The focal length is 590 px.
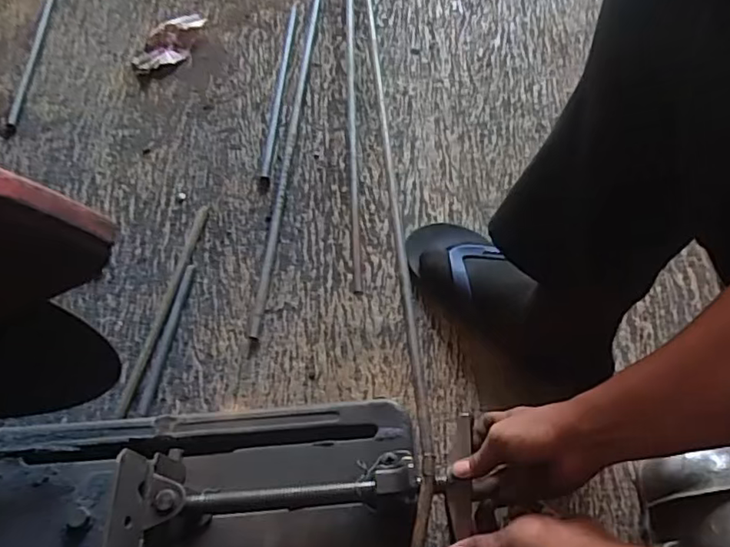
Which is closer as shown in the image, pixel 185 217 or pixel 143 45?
pixel 185 217

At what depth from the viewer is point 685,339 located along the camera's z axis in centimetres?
34.9

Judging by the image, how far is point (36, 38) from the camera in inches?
37.81

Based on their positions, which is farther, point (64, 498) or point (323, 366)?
point (323, 366)

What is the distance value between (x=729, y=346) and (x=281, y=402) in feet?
1.489

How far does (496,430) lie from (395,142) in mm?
482

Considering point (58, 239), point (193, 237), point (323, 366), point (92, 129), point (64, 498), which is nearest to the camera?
point (58, 239)

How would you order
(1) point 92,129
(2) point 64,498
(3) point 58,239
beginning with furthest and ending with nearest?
1. (1) point 92,129
2. (2) point 64,498
3. (3) point 58,239

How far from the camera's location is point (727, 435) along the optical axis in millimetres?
342

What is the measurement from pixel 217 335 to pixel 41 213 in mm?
462

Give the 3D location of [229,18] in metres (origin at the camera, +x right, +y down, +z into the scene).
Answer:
(-0.208, -0.393, 0.954)

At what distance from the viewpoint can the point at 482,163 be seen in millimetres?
807

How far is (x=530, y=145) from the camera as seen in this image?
819 millimetres

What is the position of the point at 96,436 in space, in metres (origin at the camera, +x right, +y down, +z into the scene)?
(-0.251, 0.154, 0.570)

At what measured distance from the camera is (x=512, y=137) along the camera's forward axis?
82.9cm

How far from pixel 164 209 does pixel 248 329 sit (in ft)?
0.699

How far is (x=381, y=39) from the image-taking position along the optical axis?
0.927 meters

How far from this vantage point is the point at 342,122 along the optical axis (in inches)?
33.33

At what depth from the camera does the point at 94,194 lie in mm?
799

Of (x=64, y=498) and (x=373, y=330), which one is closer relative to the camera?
(x=64, y=498)

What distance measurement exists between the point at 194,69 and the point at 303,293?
16.26 inches

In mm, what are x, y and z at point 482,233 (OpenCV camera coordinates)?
(148, -50, 739)

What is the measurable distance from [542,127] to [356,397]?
46.9 centimetres
